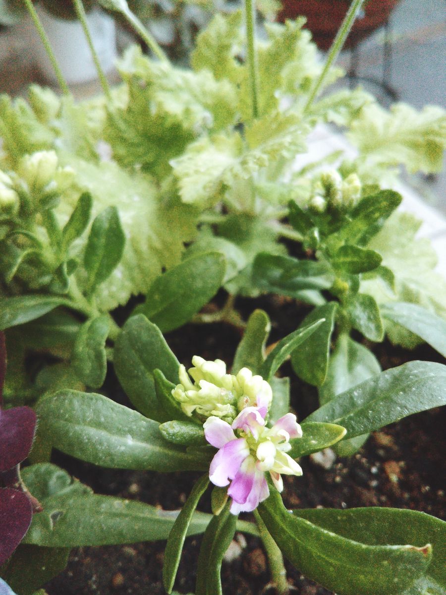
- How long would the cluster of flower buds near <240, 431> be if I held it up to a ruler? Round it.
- 0.04 m
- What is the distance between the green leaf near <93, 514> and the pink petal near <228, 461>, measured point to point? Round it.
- 0.05 m
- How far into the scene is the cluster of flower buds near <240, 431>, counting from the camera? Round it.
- 0.20 m
